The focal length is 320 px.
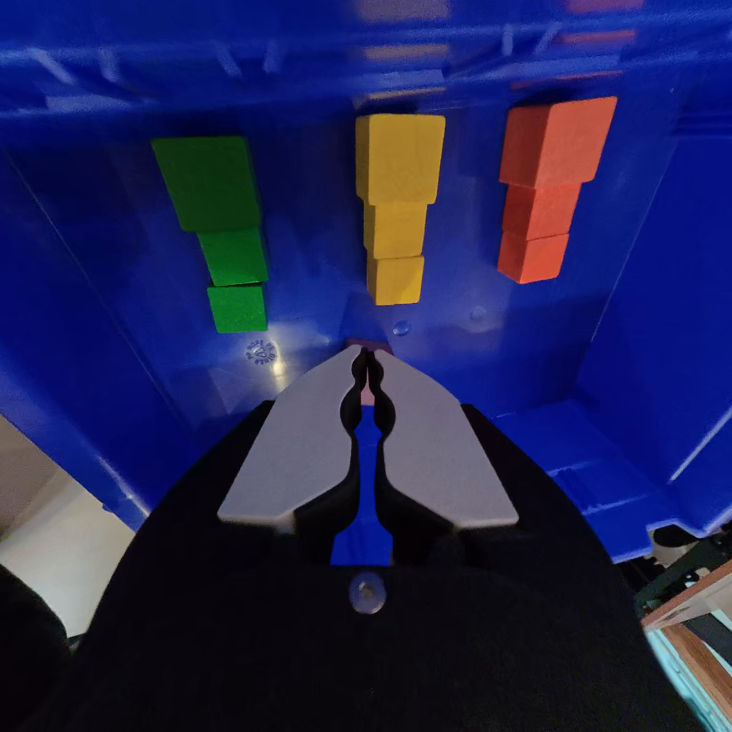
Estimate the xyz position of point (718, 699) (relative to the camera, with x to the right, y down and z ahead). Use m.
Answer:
(2.820, 2.672, 2.490)

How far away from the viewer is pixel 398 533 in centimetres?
7.5

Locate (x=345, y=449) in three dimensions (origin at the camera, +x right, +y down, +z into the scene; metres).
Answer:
(-0.005, 0.021, 0.080)

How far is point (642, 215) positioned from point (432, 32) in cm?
17.3

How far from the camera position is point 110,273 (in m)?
0.128

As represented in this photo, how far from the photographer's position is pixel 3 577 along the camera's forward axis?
0.206m

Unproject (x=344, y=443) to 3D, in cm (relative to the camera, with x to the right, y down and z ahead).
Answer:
(-0.5, 2.0, 8.2)

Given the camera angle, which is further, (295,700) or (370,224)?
(370,224)

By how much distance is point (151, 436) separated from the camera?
150 mm

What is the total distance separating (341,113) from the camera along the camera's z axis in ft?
0.357

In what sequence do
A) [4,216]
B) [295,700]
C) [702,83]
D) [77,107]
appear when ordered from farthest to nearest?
[702,83], [4,216], [77,107], [295,700]

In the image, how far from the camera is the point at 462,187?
138 mm

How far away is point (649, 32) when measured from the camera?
0.062m

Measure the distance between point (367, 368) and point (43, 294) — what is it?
114 millimetres

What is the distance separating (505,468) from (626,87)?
157 millimetres

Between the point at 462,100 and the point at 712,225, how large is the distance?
0.122 meters

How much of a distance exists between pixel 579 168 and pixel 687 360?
11.6 cm

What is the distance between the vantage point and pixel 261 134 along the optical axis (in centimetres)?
11.3

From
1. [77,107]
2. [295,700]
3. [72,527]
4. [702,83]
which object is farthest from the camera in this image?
[72,527]

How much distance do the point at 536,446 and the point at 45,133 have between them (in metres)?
0.271

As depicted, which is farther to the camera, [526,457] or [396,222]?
[396,222]

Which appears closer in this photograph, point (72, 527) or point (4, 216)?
point (4, 216)

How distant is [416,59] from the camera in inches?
2.50
